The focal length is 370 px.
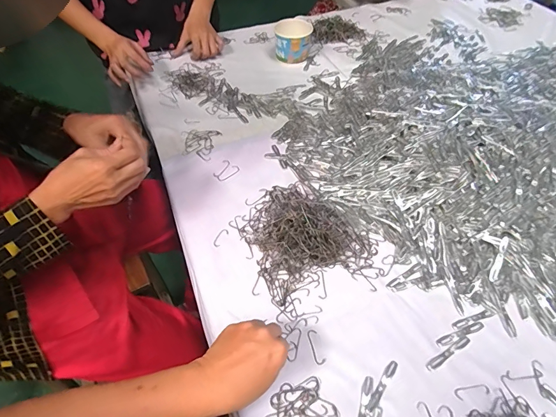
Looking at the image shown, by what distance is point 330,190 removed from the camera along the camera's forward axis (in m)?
0.615

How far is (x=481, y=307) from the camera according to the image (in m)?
0.492

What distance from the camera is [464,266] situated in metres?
0.532

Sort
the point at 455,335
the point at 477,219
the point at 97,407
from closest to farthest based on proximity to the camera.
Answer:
the point at 97,407 → the point at 455,335 → the point at 477,219

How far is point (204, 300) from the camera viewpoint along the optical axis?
1.662 ft

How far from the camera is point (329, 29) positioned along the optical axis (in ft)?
3.184

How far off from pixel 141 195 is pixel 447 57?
0.801 m

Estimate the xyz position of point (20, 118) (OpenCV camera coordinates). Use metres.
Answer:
(-0.403, -0.141, 0.574)

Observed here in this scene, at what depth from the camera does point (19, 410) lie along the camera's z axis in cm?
30.7

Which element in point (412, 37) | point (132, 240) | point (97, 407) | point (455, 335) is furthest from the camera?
point (412, 37)

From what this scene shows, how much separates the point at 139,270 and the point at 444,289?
0.540m

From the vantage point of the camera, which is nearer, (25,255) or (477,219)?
(25,255)

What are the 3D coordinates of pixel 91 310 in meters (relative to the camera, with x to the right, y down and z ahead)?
(-0.290, 0.159, 0.572)

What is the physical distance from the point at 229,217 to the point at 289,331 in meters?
0.208

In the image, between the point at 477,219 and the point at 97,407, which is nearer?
the point at 97,407

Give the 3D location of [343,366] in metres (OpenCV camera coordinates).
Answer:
(0.079, 0.190, 0.443)

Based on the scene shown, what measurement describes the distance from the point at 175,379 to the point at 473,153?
1.756ft

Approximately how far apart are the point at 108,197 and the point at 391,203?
41.1cm

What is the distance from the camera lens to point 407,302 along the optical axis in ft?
1.629

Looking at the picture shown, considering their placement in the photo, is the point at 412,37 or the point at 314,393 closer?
the point at 314,393

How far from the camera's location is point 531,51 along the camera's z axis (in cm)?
93.2

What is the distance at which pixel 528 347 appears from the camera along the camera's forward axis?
0.459 meters

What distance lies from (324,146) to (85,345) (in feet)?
1.705
